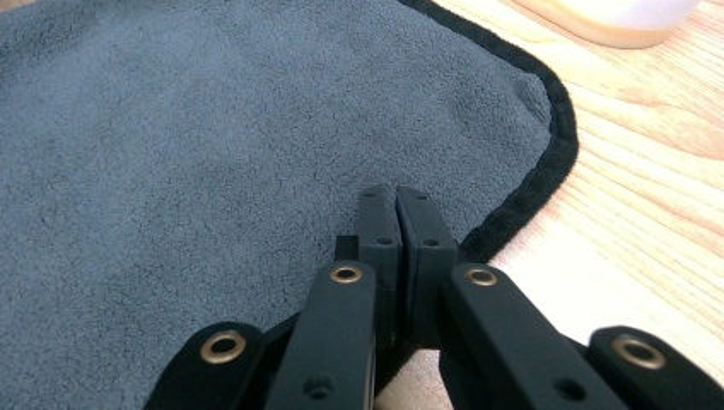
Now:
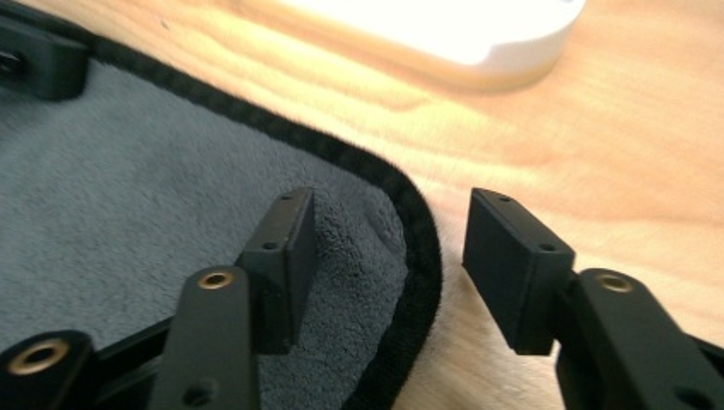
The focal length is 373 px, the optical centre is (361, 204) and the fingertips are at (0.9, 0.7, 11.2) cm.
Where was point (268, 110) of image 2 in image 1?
[437, 4]
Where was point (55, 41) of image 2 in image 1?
out of view
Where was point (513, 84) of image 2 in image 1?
[631, 42]
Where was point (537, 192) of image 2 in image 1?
[644, 124]
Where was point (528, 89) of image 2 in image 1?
[643, 50]
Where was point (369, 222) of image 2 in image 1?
[519, 98]
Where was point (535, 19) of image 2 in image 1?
out of view
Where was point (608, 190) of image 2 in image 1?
[705, 136]
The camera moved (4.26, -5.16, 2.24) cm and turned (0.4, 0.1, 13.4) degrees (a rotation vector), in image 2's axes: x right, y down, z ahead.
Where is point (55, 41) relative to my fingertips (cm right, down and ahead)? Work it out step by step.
Match in image 1: out of view, so can't triangulate
Depth by eye ≈ 13.7 cm
Right of the camera ≈ -11.4 cm
Down from the camera ≈ -6.1 cm
From the fingertips = (right, down, depth) - fingertips = (-11.4, -6.1, 13.7) - (0.9, 0.7, 11.2) = (-12.3, -6.8, 2.5) cm
If I closed now, would that point be between the fingertips? no
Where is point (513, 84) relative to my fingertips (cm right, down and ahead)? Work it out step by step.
Match in image 1: (631, 42)
Lens distortion: small
With the camera's turn undone = (631, 42) rotated by (-0.4, -0.1, -13.4) degrees = (585, -12)
Parallax in y = -12 - 84 = -96 px
Pixels from centre = -12 - 204 = -216 px
Depth = (focal length × move down - pixels from centre × move ahead) / parallax = (373 × (-5.16) - (-216) × 2.24) / (-96) = (-1924.68 - (-483.84)) / (-96) = -1440.84 / (-96) = 15.0 cm
Right of the camera = (x - centre x) × depth / focal length = (513 - 361) × 15.0 / 373 = 6.1 cm
Down from the camera = (y - centre y) × depth / focal length = (84 - 204) × 15.0 / 373 = -4.8 cm
From the fingertips = (right, down, depth) - fingertips = (6.1, -4.8, 15.0) - (0.9, 0.7, 11.2) = (5.2, -5.5, 3.8) cm
If I closed now, would that point be between the fingertips? no
